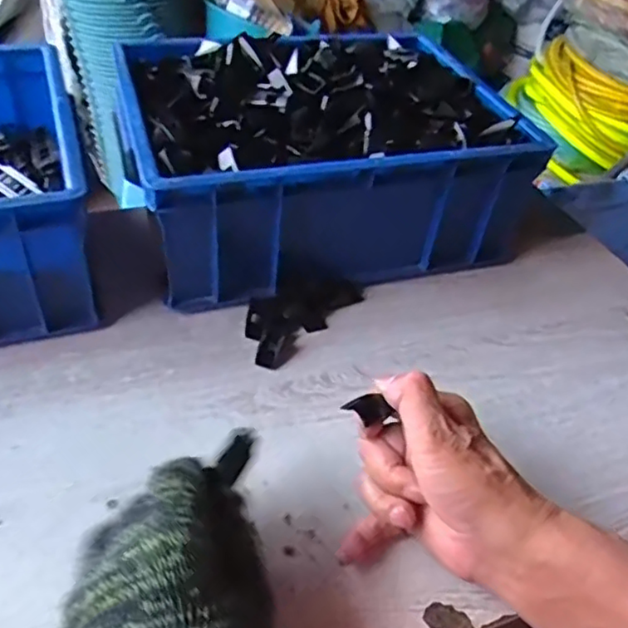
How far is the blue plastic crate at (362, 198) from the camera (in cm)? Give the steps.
Edge pixels: (144, 203), (552, 139)
Actual span ≈ 39.0 cm
Span in pixels = √((552 - 144)² + (203 - 139)²) = 413 px
Focal length ≈ 610 px
Depth = focal length · actual span / span in pixels = 610 · 39.0 / 413 = 57.6 cm
